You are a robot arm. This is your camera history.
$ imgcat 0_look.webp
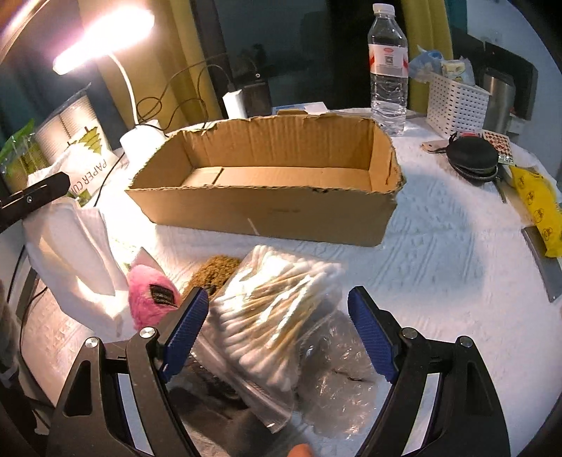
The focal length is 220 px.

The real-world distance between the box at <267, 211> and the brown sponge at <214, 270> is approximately 2.3 inches.
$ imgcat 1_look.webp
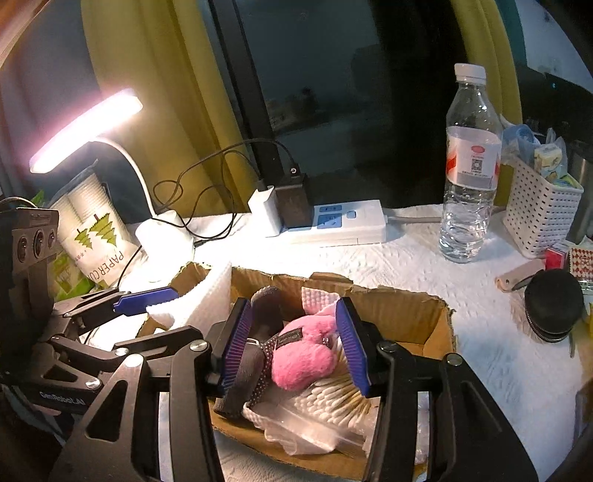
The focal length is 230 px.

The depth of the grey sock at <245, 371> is 5.7 inches.
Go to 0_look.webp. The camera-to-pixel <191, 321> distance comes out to 3.5 inches.
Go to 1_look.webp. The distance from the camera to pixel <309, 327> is 6.8 inches.
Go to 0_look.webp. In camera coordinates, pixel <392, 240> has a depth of 6.8 inches.
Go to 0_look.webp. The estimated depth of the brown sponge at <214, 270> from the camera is 5.9 inches.
